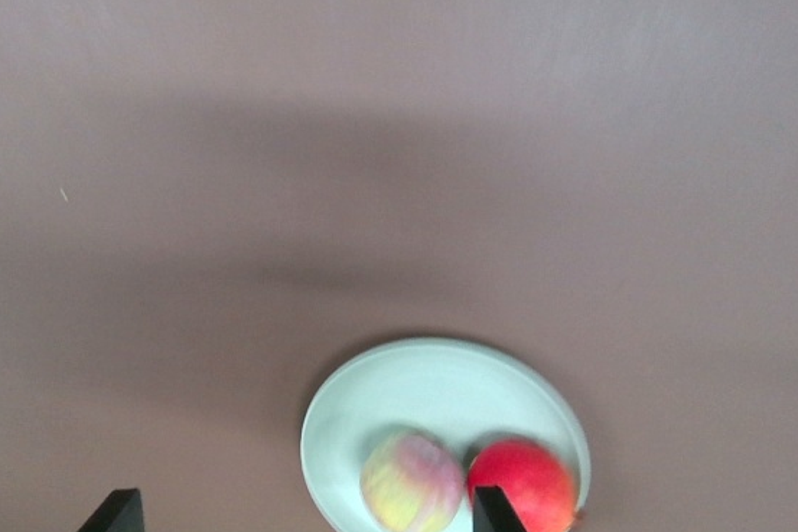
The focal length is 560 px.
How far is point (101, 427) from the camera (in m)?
0.548
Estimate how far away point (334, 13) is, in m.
0.363
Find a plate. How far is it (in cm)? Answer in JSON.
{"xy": [459, 391], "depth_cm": 43.3}
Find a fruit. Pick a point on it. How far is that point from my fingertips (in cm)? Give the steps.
Where the fingertips would meet: pixel (308, 496), depth ≈ 16.4 cm
Fruit: pixel (410, 477), depth ≈ 40.1 cm
Forward = object depth - fingertip depth = 40.1 - 16.4 = 23.7 cm
Right of the fingertips ≈ 5.8 cm
Down from the fingertips ≈ 7.3 cm
Total distance = √(forward² + right² + down²) = √(23.7² + 5.8² + 7.3²) = 25.5 cm
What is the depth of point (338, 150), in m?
0.395
